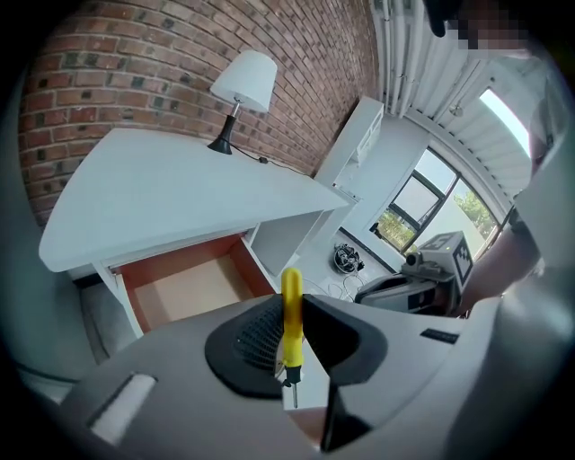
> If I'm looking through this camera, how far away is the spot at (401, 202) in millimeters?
2352
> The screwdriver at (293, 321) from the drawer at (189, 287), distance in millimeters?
319
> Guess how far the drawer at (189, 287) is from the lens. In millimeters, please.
278
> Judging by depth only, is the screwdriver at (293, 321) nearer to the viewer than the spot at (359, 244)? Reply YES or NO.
YES.
